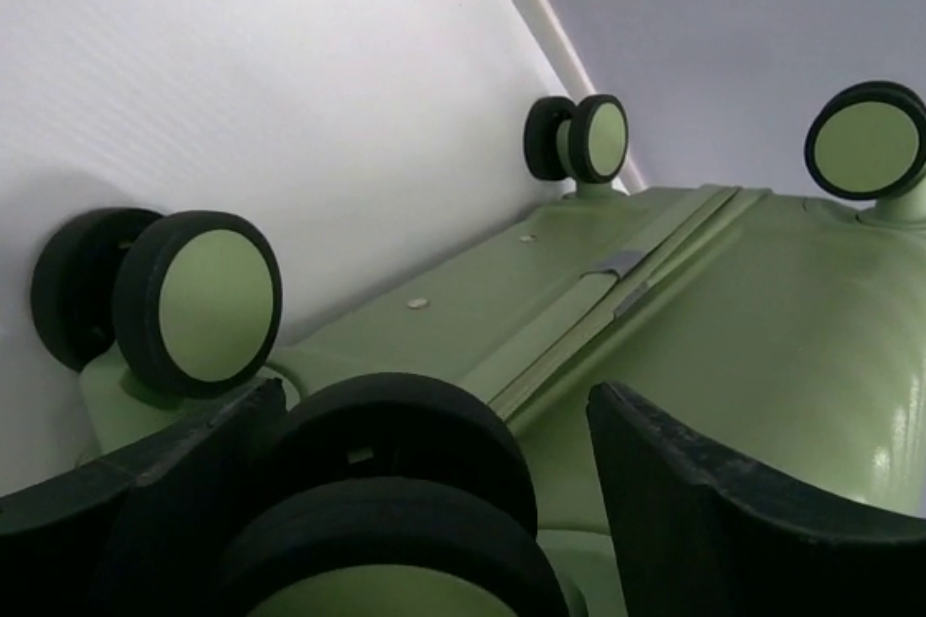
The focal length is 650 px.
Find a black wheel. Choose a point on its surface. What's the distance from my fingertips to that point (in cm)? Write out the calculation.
Where the fingertips would meet: at (437, 379), depth ≈ 14.9 cm
Black wheel: at (73, 275), depth ≈ 18.7 cm
Ahead = object depth - fingertip depth = 18.7 - 14.9 = 3.8 cm
Right of the fingertips ≈ -10.8 cm
Down from the fingertips ≈ -2.6 cm
Total distance = √(ahead² + right² + down²) = √(3.8² + (-10.8)² + (-2.6)²) = 11.7 cm
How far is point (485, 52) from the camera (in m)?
0.366
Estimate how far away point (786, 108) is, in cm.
43.7
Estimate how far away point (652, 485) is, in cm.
10.1
